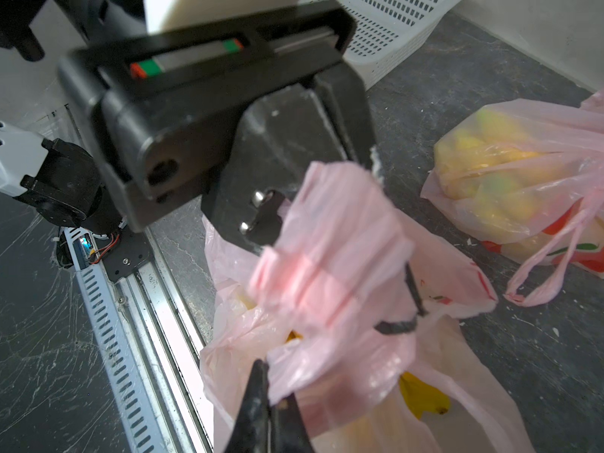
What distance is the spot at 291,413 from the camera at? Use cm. 6.5 cm
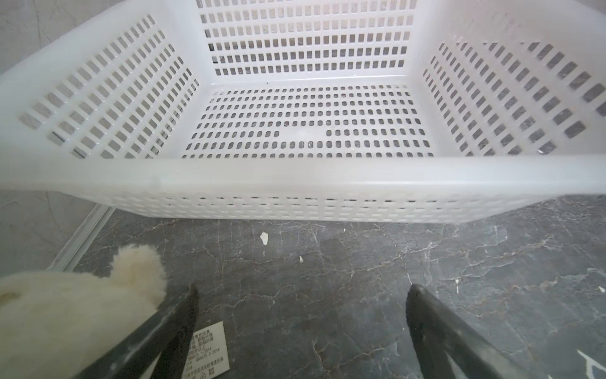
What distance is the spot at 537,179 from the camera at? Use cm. 8.0 cm
